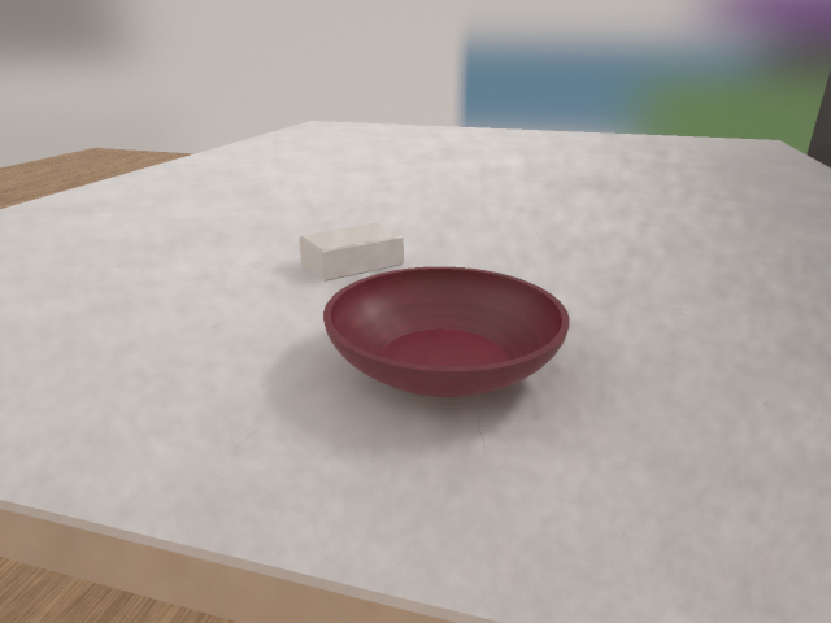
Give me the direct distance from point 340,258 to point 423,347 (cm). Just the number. 11.8
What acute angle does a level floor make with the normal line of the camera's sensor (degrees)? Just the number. 25
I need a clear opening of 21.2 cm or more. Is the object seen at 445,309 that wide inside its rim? no
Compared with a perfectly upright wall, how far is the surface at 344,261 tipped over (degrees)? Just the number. 0
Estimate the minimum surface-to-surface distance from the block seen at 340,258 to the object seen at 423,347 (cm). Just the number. 7.4
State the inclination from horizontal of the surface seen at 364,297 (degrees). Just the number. 63
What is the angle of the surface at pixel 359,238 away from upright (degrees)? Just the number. 88
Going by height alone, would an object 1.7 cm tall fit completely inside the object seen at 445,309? yes
